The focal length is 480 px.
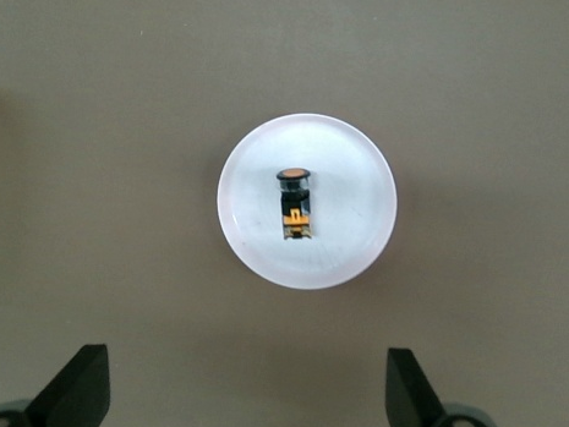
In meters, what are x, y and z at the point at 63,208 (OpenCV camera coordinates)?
(-0.253, -0.006, 0.538)

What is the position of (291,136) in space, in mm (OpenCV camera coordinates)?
(8, -80, 486)

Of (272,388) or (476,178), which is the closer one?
(476,178)

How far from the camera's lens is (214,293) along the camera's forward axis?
54.1 centimetres

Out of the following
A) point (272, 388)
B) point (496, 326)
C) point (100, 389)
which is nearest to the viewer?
point (100, 389)

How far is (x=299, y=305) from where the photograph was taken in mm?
533

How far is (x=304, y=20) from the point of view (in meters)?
0.462

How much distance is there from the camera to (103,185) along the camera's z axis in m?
0.527

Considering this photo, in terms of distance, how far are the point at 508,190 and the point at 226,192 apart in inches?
11.37

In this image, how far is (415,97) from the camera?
0.468 meters

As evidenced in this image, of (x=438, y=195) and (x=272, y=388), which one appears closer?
(x=438, y=195)

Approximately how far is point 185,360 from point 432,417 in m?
0.489

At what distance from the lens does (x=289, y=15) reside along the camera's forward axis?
18.22 inches

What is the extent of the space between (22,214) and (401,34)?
464 mm

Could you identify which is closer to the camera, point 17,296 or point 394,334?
point 394,334

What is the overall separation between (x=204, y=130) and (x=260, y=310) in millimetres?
209

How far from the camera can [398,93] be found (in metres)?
0.469

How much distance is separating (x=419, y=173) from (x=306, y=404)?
0.968 ft

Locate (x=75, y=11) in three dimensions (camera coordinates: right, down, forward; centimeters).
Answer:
(-22.1, -21.3, 48.5)

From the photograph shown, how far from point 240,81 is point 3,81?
0.267 metres

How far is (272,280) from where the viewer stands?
51.4 centimetres

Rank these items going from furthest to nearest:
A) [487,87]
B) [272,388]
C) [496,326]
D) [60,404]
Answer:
[272,388]
[496,326]
[487,87]
[60,404]

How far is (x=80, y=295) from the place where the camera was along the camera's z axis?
0.561 meters
